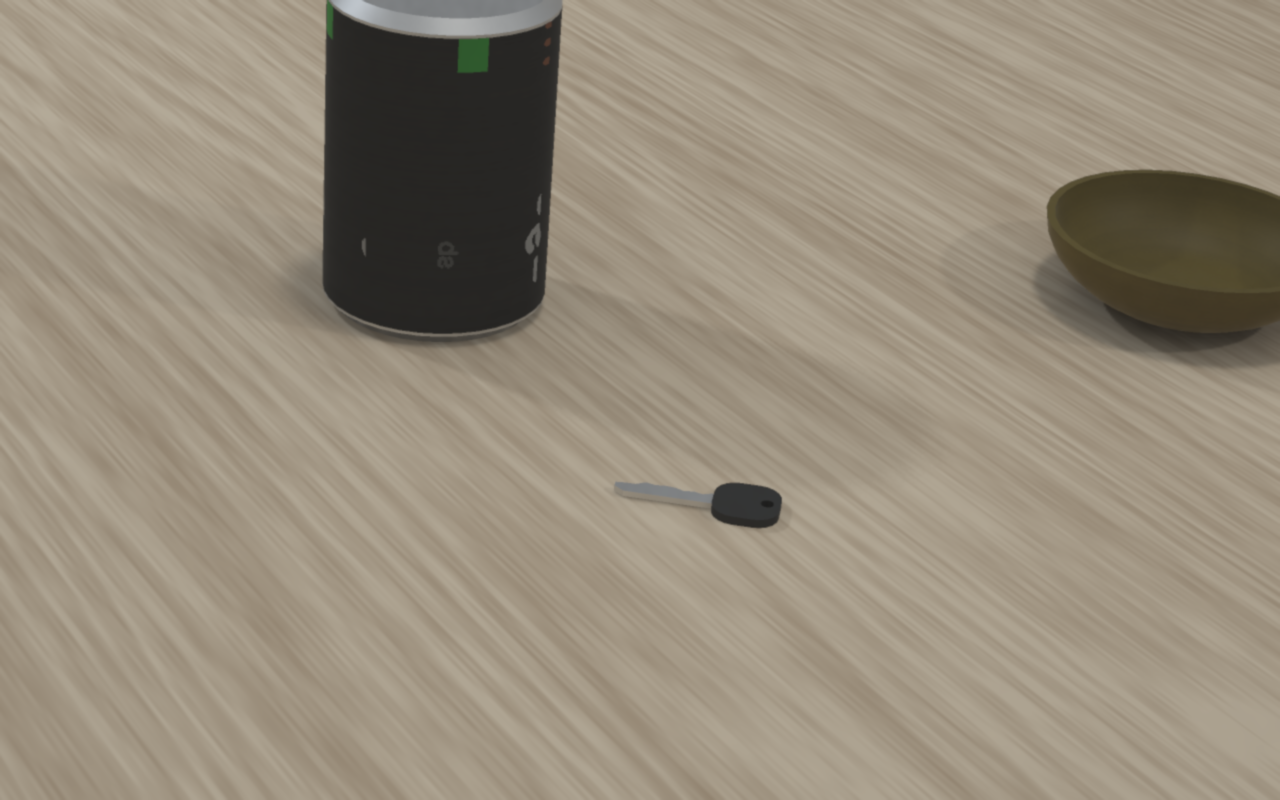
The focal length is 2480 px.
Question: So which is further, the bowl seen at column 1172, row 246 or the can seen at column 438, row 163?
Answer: bowl

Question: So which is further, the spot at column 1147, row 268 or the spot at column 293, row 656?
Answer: spot at column 1147, row 268

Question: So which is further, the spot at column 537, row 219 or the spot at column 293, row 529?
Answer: spot at column 537, row 219

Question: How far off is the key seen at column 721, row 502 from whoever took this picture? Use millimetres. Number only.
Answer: 721

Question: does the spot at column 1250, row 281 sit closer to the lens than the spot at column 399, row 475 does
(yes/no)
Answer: No

